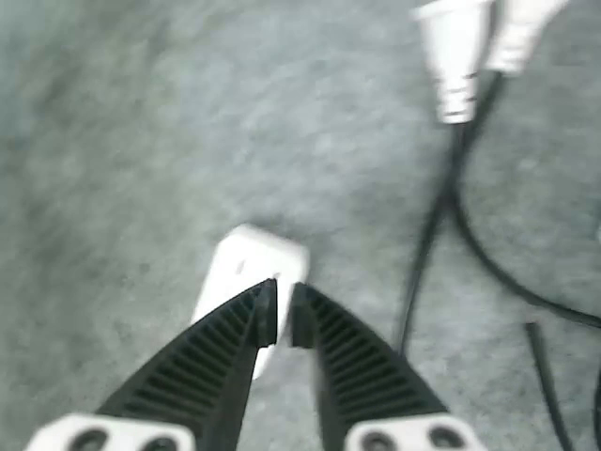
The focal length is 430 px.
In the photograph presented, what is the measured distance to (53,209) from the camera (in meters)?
0.173

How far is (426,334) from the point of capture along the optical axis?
0.176 metres

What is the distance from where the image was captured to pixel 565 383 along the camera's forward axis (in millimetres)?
178

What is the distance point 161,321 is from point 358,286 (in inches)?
3.30

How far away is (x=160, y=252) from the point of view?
175 millimetres

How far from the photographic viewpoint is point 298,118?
0.159 m

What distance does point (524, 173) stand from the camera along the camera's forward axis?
6.32 inches

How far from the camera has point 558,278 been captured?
16.9 cm

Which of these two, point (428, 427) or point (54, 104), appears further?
point (54, 104)

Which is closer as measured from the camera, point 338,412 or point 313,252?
point 338,412

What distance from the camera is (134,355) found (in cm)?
18.5

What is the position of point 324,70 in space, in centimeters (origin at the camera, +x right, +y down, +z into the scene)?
(1.0, -5.4, 15.5)

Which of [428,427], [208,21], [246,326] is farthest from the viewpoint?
[208,21]

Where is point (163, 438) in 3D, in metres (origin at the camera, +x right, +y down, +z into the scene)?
(-0.022, 0.036, 0.070)

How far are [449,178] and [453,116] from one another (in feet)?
0.075

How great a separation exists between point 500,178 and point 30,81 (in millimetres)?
183

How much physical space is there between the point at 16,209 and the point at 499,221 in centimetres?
19.2

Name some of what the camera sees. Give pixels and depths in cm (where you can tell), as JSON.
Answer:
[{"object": "white connector", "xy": [453, 55], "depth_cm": 15.2}, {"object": "white block", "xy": [245, 267]}, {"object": "black cord", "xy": [428, 243]}]
